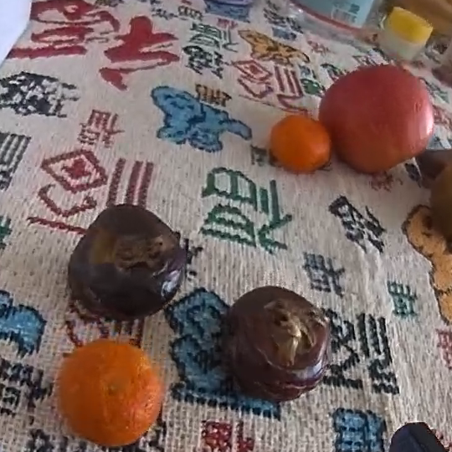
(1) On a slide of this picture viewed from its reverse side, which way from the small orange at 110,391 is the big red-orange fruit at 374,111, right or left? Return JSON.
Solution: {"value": "left"}
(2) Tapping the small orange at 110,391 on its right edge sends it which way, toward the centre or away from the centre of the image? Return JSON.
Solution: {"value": "away from the centre"}
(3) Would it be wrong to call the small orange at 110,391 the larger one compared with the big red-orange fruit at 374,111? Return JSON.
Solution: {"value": "yes"}
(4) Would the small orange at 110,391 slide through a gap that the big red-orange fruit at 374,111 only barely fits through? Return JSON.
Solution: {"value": "yes"}
